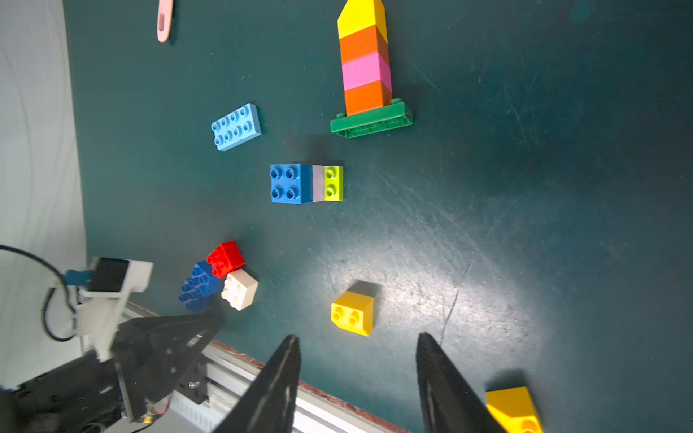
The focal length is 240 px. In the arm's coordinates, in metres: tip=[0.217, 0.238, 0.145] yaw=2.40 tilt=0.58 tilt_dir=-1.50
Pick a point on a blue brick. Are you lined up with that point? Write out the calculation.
Blue brick: pixel (236, 128)
Where the gripper would land: (417, 263)
Offset right in the image ≈ -0.201 m
Offset up in the image ≈ 0.125 m
Image right, in the arm's axes = (cos(yaw), sin(yaw)) = (cos(2.40), sin(2.40)) = (-0.737, 0.675)
Image up, in the arm's axes = (-sin(yaw), cos(yaw)) = (-0.675, -0.737)
Move = offset right · image right + offset up · image up = -0.201 · (-0.737, 0.675) + 0.125 · (-0.675, -0.737) = (0.064, -0.228) m
Goal = tip + move = (0.217, 0.238) + (0.064, -0.228) = (0.281, 0.010) m
Length of the move = √(0.064² + (-0.228)²) = 0.237 m
Lined up (within 0.02 m)? 0.237 ≥ 0.02, so no
